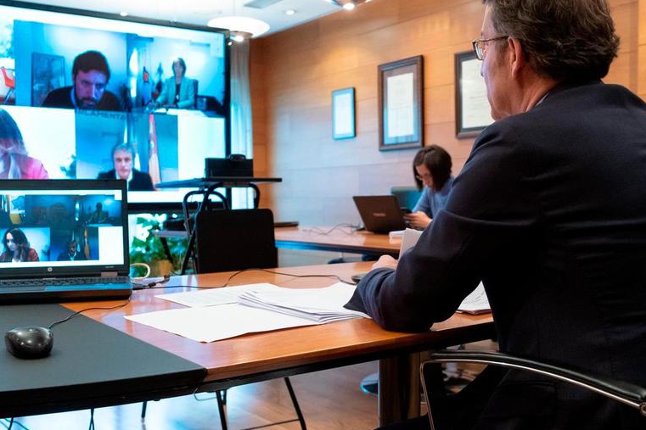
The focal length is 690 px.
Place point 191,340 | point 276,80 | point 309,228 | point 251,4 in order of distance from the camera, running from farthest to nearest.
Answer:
point 276,80, point 251,4, point 309,228, point 191,340

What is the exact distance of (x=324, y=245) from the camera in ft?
11.6

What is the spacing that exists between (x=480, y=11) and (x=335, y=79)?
1982mm

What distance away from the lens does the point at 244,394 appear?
3.38m

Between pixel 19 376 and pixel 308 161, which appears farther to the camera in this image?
pixel 308 161

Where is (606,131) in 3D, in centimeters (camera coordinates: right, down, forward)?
(41, -12, 101)

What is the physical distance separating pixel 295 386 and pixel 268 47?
5.75 m

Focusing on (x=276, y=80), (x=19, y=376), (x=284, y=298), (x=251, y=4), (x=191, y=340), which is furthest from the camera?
(x=276, y=80)

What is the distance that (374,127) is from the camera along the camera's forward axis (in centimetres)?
694

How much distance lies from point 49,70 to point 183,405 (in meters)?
2.58

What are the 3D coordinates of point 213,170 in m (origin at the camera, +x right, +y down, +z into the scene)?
(-0.63, -0.26, 3.98)

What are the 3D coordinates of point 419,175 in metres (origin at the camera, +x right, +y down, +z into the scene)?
(0.61, -0.24, 4.39)

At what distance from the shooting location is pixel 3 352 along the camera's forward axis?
1047 mm

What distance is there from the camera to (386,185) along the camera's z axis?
6.84 meters

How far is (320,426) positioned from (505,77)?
2042 mm

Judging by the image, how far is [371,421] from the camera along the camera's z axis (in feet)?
9.66

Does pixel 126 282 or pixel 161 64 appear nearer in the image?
pixel 126 282

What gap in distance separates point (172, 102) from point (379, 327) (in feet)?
13.3

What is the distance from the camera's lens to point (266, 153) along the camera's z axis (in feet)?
28.3

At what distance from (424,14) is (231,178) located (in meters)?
3.44

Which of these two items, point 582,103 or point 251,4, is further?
point 251,4

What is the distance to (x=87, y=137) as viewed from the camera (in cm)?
483

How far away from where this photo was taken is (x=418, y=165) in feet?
14.1
